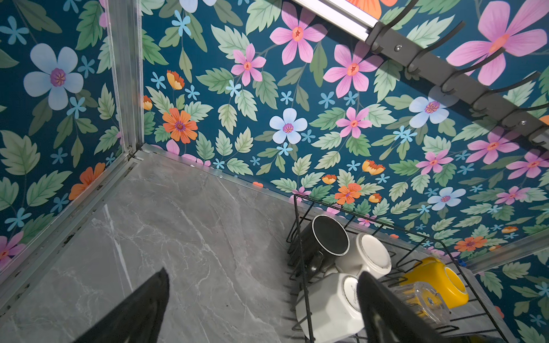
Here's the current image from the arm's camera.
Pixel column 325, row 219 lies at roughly 0.383 meters from the camera.
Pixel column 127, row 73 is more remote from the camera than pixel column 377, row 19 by 0.095 meters.
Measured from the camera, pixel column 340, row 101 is 0.411 meters away.
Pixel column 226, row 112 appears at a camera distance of 0.448 meters.
